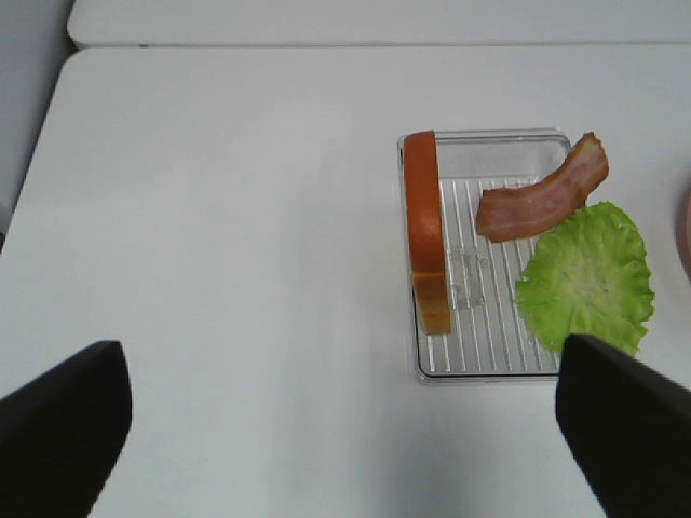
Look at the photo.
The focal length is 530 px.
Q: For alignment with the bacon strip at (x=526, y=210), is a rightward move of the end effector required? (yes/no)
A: Yes
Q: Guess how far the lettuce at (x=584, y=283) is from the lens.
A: Somewhere near 38.0 centimetres.
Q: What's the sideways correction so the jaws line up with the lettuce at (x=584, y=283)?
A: Roughly 17.4 centimetres to the right for the lettuce at (x=584, y=283).
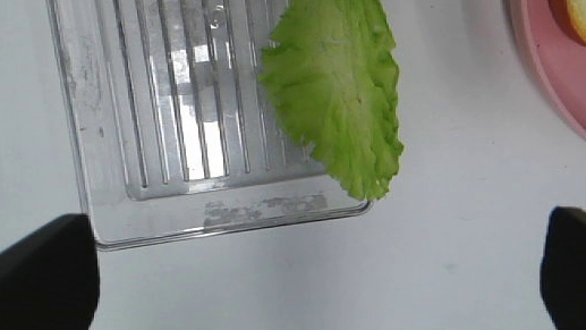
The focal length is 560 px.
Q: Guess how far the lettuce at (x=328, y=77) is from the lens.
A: Somewhere near 28.1 centimetres.
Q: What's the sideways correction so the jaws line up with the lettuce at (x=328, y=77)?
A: Roughly 0.7 centimetres to the right for the lettuce at (x=328, y=77).
